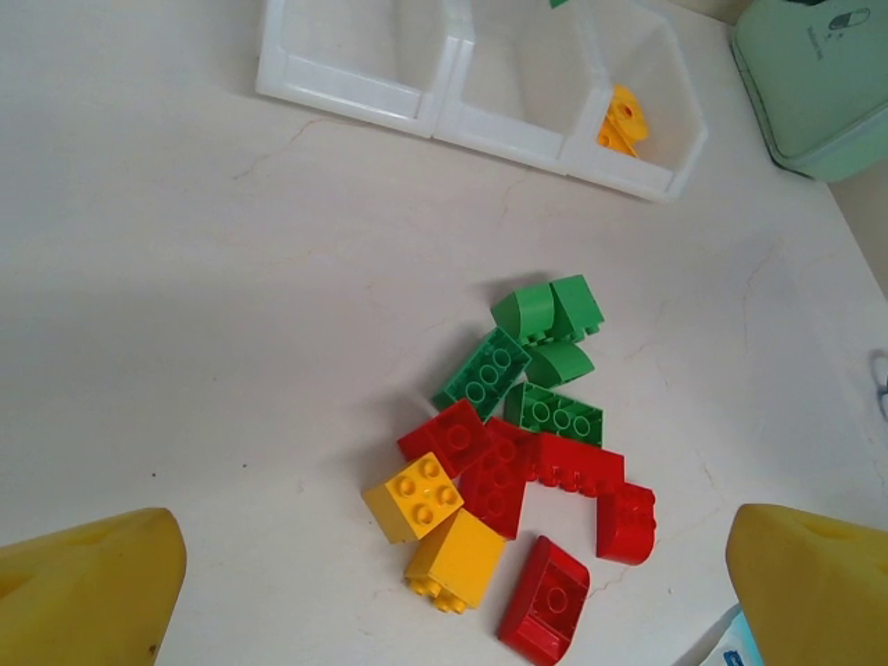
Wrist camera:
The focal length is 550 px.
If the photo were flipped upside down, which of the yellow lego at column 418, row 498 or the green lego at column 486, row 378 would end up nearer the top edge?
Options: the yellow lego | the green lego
the yellow lego

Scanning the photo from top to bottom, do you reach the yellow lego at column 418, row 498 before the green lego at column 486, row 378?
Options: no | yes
no

